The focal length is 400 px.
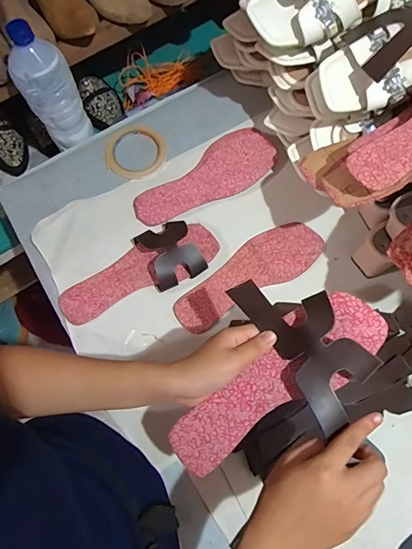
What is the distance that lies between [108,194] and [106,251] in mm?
102

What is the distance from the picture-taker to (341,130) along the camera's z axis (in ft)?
1.823

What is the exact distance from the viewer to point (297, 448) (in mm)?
363

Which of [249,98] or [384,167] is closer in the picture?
[384,167]

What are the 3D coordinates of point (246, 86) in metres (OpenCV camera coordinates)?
(0.071, -0.333, 0.713)

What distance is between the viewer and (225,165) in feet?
2.120

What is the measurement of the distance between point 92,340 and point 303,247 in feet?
1.101

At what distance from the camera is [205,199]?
632 mm

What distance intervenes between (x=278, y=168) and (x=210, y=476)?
0.463 metres

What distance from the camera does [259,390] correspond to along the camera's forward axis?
1.324 feet

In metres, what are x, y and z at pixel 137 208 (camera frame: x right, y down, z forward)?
(-0.107, -0.103, 0.627)

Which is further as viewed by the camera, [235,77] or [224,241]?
[235,77]

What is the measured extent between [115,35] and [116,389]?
62.9 cm

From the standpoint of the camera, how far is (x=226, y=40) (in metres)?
0.671

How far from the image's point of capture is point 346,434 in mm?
350

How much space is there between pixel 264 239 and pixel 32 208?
1.218 ft

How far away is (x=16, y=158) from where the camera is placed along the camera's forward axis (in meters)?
0.827

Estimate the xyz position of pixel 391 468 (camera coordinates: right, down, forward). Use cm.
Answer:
(23.2, 24.4, 50.5)

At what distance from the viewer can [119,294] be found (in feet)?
1.937

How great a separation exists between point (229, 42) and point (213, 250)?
14.03 inches

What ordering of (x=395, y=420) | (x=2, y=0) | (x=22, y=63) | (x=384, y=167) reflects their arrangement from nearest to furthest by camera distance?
(x=384, y=167) → (x=395, y=420) → (x=22, y=63) → (x=2, y=0)

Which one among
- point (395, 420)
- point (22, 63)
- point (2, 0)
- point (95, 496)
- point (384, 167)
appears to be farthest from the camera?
point (2, 0)
